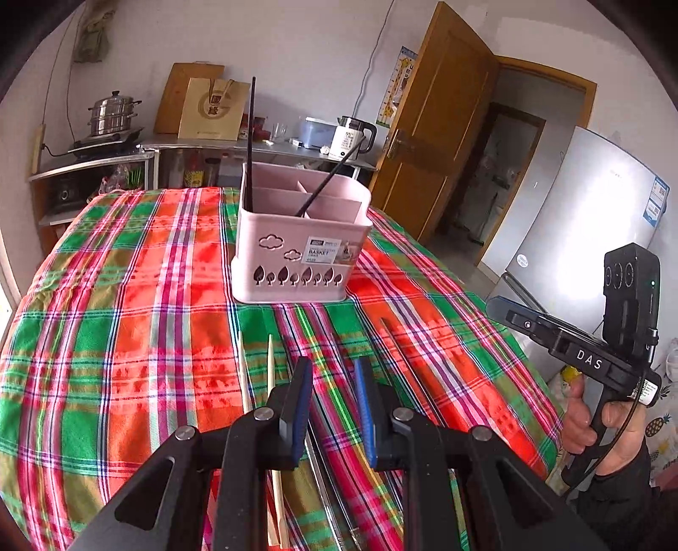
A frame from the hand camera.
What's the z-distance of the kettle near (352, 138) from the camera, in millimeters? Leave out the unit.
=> 1123
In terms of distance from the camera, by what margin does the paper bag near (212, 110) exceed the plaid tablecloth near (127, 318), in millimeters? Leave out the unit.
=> 690
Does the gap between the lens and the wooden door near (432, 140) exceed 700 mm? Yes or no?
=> Yes.
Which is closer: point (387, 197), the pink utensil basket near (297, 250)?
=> pink utensil basket near (297, 250)
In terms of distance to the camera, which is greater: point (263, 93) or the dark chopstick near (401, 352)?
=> point (263, 93)
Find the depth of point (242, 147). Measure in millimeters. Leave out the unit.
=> 970
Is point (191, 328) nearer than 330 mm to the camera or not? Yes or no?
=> Yes.
